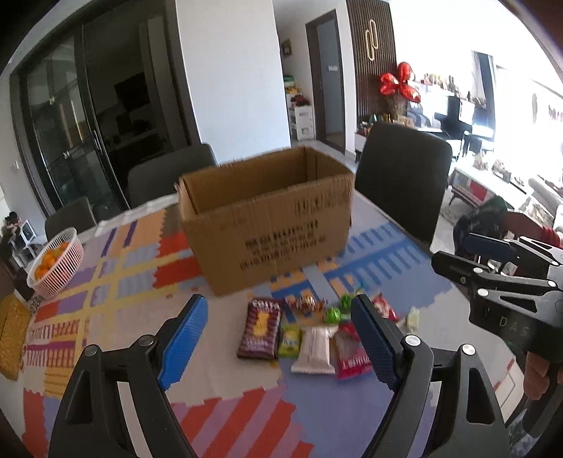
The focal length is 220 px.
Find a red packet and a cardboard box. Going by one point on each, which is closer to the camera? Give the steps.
Red packet: at (350, 352), depth ≈ 22.1 cm
Cardboard box: at (270, 226), depth ≈ 26.8 cm
Compare the depths: 22.1 < 26.8
Closer: red packet
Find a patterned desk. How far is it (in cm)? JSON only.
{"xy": [106, 281], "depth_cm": 37.2}
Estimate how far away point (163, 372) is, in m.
0.060
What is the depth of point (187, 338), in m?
0.087
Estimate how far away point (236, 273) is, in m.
0.301
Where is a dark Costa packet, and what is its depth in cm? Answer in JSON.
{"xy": [259, 332], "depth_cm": 25.2}
